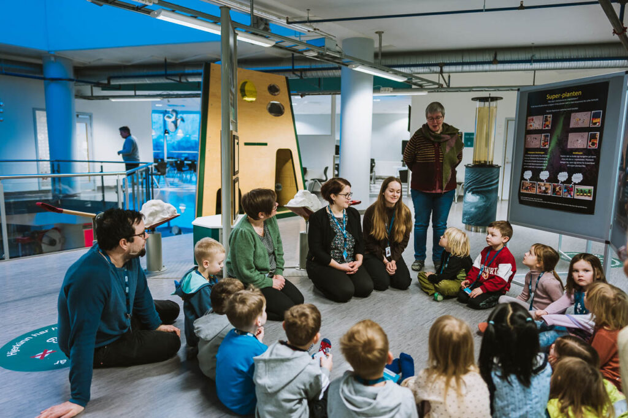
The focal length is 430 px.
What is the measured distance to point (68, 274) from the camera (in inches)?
95.0

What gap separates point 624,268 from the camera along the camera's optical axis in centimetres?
163

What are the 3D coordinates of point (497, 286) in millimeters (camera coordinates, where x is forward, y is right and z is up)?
(3891, 1659, -703)

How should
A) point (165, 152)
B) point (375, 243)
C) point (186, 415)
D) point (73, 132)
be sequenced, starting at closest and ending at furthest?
point (186, 415) → point (375, 243) → point (73, 132) → point (165, 152)

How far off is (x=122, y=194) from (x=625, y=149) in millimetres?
6183

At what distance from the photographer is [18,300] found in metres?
4.03

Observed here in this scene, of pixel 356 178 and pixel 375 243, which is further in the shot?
pixel 356 178

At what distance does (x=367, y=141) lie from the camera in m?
9.10

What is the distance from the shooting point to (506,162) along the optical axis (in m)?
12.4

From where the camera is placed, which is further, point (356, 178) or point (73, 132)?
point (73, 132)

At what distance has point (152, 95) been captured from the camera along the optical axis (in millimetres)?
13844

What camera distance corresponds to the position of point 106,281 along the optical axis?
242 cm

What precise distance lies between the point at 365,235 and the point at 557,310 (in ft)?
6.49

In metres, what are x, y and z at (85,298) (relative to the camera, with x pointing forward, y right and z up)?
(2.31, -1.23, -0.48)

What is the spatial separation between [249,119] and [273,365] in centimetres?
607

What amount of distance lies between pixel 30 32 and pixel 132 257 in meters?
10.9

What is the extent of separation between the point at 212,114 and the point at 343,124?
10.4 feet

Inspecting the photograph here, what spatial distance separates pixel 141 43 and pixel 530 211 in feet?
30.3

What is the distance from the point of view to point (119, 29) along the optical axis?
10.1 metres

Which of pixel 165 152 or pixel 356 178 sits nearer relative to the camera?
pixel 356 178

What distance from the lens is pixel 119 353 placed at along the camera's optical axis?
9.02 feet

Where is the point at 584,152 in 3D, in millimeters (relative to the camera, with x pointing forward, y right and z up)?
(3744, 2362, 490)

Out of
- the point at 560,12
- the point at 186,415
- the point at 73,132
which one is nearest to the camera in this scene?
the point at 186,415
